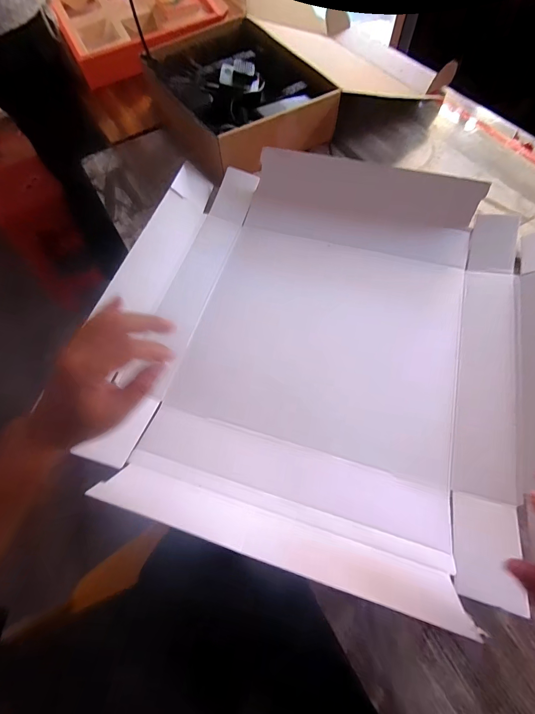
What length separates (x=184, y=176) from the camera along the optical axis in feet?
1.762

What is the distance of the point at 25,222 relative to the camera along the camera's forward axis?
119.1 centimetres

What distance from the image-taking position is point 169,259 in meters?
0.491

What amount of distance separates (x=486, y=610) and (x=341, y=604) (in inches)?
5.61

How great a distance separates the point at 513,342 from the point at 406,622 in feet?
1.183

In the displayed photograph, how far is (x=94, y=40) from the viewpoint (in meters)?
0.796

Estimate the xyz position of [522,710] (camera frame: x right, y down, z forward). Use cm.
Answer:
(23.2, 32.2, 28.4)

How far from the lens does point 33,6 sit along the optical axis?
68.0cm

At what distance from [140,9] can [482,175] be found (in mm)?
909

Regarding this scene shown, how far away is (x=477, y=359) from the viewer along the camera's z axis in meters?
0.443

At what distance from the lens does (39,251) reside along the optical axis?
4.184 feet

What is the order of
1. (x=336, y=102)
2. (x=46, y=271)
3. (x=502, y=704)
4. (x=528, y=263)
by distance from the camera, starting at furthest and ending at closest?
(x=46, y=271), (x=336, y=102), (x=528, y=263), (x=502, y=704)

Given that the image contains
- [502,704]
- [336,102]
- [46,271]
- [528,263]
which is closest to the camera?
[502,704]

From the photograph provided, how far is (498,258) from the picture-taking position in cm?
48.6

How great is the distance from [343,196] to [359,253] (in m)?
0.100

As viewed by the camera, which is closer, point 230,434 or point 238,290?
point 230,434

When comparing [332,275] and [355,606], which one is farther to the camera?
[332,275]

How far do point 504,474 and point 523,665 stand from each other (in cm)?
17.1

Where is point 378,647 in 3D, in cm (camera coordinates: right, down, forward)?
(11.0, 28.7, 30.8)

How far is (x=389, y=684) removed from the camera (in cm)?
29.6

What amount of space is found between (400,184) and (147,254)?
1.372 feet

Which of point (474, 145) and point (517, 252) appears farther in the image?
point (474, 145)

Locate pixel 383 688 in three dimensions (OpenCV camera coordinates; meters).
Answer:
(0.109, 0.314, 0.295)
